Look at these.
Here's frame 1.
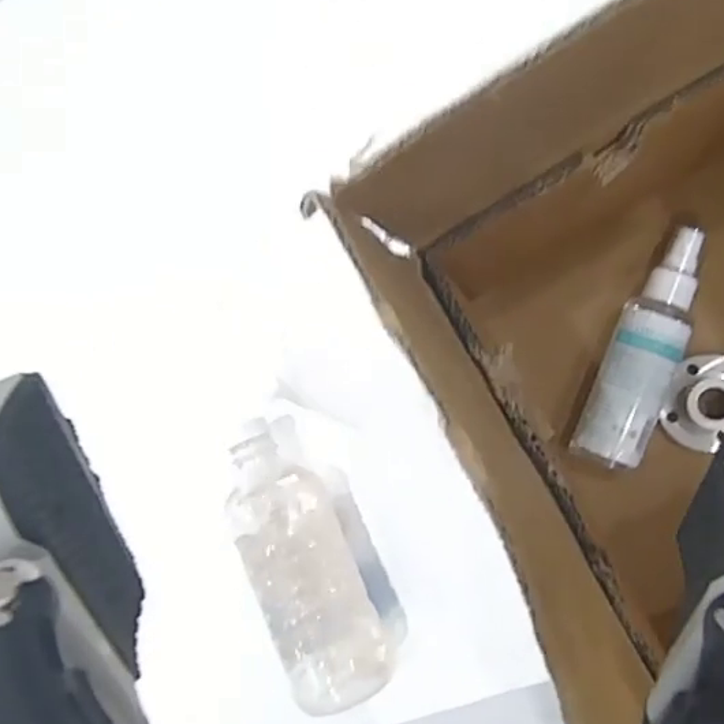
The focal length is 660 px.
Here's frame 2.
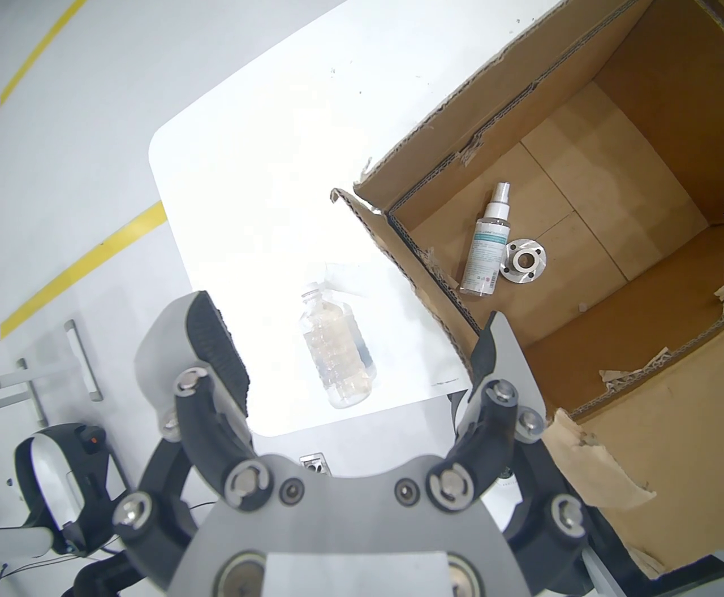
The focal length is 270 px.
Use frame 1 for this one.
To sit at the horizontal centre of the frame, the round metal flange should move left.
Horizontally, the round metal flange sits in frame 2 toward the right.
